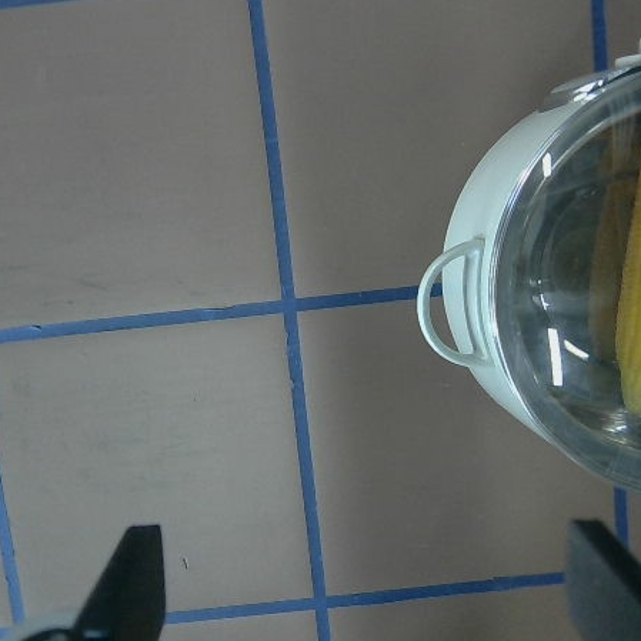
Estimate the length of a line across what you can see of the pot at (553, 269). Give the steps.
Physical size: about 21.9 cm
Opposite edges: (588, 76), (588, 468)
Size in the image = 468 - 76 = 392 px
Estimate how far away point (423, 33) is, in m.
0.469
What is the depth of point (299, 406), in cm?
50.2
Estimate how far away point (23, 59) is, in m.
0.472
